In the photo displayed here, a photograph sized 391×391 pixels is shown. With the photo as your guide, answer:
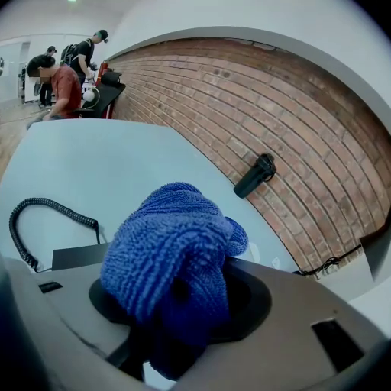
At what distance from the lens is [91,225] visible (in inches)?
5.53

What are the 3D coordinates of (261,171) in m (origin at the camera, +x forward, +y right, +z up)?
(0.425, 0.258, 0.093)

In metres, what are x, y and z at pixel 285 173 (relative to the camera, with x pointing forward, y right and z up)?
(0.426, 0.380, 0.092)

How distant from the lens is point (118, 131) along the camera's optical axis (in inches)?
14.86

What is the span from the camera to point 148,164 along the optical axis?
337mm

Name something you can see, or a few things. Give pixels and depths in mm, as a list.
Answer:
- blue cloth [165,267]: 53 mm

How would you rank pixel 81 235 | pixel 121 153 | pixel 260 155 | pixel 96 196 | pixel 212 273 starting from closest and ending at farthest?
pixel 212 273, pixel 81 235, pixel 96 196, pixel 121 153, pixel 260 155

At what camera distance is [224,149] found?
0.564 metres

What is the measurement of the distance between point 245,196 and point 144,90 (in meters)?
1.311

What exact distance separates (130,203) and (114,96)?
1.614m

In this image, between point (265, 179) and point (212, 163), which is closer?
point (265, 179)

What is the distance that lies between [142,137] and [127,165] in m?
0.225

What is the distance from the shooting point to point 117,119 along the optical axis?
53.57 inches

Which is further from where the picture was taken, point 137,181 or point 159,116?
point 159,116

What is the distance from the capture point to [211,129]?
0.578 m

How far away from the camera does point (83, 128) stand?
281mm

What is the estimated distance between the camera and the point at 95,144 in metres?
0.267

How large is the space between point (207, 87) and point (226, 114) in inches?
8.68
